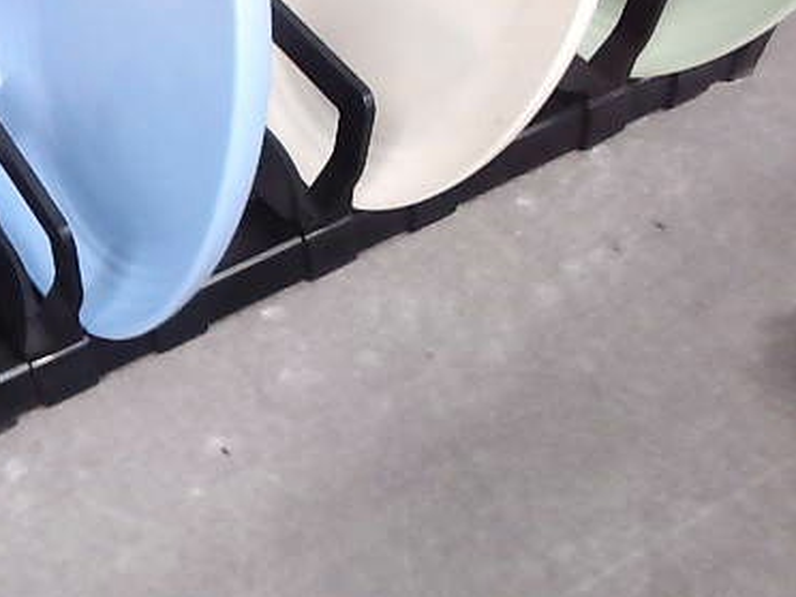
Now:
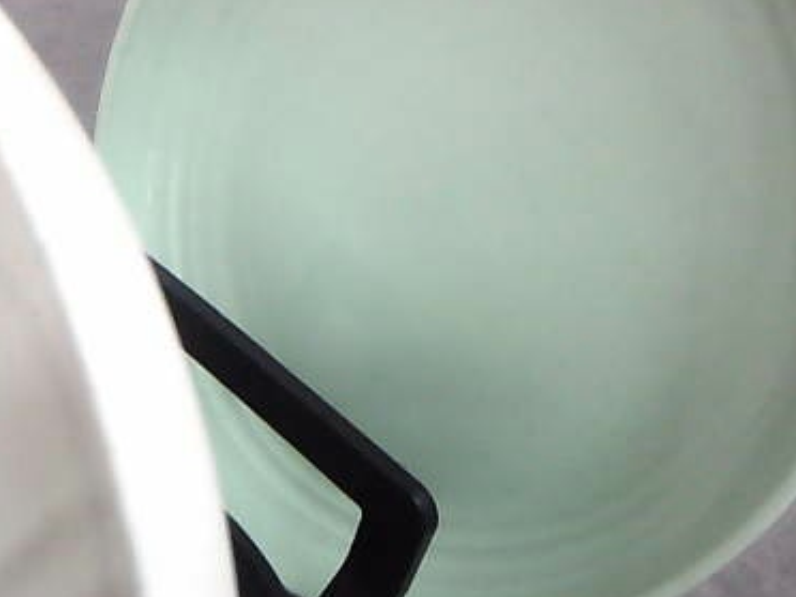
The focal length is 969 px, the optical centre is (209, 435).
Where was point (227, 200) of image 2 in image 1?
out of view
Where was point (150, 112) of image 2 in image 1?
out of view
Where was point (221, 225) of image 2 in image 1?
out of view
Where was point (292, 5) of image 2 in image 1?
out of view
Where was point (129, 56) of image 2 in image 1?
out of view
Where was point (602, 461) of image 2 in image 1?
out of view
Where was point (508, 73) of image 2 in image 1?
out of view
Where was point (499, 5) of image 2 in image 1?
out of view
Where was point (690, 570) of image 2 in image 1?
out of view
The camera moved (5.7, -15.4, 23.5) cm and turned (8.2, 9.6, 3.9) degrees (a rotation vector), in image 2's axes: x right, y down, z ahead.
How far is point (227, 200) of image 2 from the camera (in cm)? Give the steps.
Match in image 1: out of view, so can't triangulate
Estimated depth ≈ 29.0 cm
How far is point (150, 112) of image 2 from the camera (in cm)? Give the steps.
Match in image 1: out of view, so can't triangulate
Estimated depth ≈ 28.9 cm
